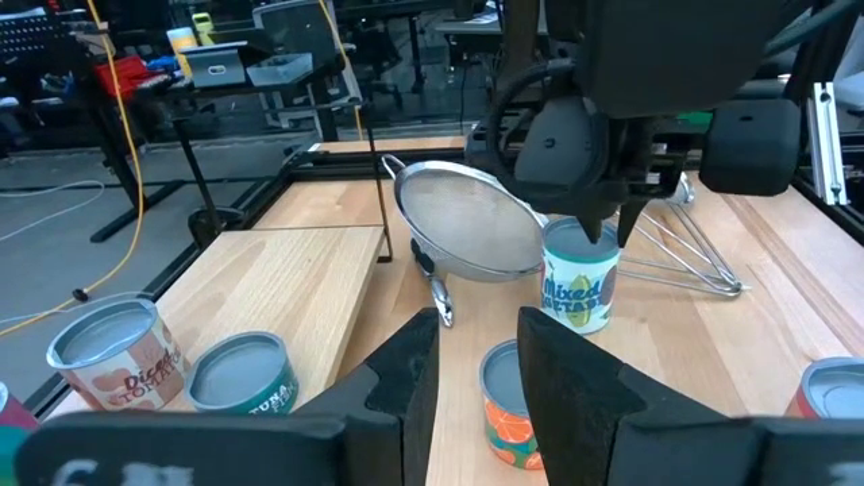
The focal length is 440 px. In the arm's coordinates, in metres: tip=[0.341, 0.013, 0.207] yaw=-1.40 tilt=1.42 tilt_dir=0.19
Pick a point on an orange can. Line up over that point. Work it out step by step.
Orange can: at (512, 407)
Where the gripper would land: below the picture
Offset right in the picture ≈ 0.025 m
Offset up in the picture ≈ 0.105 m
Picture right, in the arm's axes = (cos(yaw), sin(yaw)) = (cos(-1.40), sin(-1.40)) = (0.170, -0.985)
Picture up, in the arm's axes = (-sin(yaw), cos(yaw)) = (0.985, 0.170)
Move = offset right × picture right + offset up × picture up = 0.025 × (0.170, -0.985) + 0.105 × (0.985, 0.170) = (0.108, -0.007) m
New position = tip + move = (0.341, 0.013) + (0.108, -0.007) = (0.449, 0.006) m
Length of the move = √(0.108² + (-0.007)²) = 0.108 m
Lined up already (within 0.02 m)? 0.108 ≥ 0.02, so no
